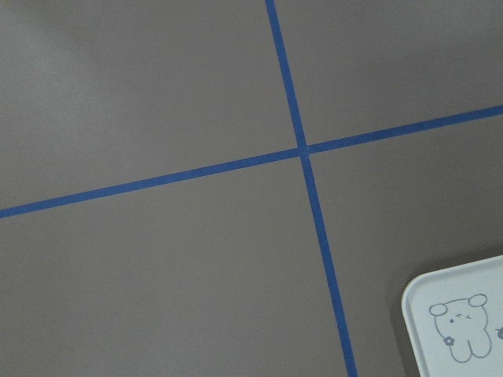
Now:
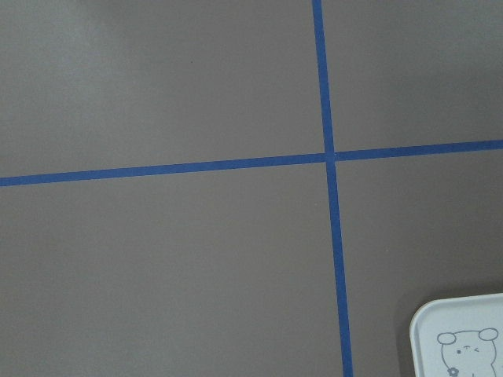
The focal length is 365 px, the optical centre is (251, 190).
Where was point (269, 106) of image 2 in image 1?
[239, 109]
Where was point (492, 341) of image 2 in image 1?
[482, 306]
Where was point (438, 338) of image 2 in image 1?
[430, 311]
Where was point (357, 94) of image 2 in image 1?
[321, 87]
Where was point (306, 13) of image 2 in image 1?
[263, 16]
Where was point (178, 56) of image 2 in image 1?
[145, 74]
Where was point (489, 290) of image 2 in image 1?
[472, 258]
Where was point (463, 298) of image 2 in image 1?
[448, 268]
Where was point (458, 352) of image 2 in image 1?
[451, 321]
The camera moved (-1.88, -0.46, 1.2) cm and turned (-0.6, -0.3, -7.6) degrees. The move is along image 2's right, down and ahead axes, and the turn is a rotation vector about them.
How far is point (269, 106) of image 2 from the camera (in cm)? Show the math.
Match in image 1: (239, 109)
Lens distortion: small
With the camera's turn undone = (239, 109) rotated by (0.6, 0.3, 7.6) degrees = (252, 104)
Shift in x = 252 − 269 = -17 px
Pixels from centre = 252 − 251 = 1 px
Depth = (focal length × move right − pixels from centre × move ahead) / shift = (365 × (-1.88) − 1 × 1.2) / (-17) = (-686.2 − 1.2) / (-17) = -687.4 / (-17) = 40.4 cm
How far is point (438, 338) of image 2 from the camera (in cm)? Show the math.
Match in image 1: (430, 311)
Lens distortion: small
With the camera's turn undone = (430, 311) rotated by (0.6, 0.3, 7.6) degrees = (414, 330)
Shift in x = 414 − 438 = -24 px
Pixels from centre = 414 − 251 = 163 px
Depth = (focal length × move right − pixels from centre × move ahead) / shift = (365 × (-1.88) − 163 × 1.2) / (-24) = (-686.2 − 195.6) / (-24) = -881.8 / (-24) = 36.7 cm
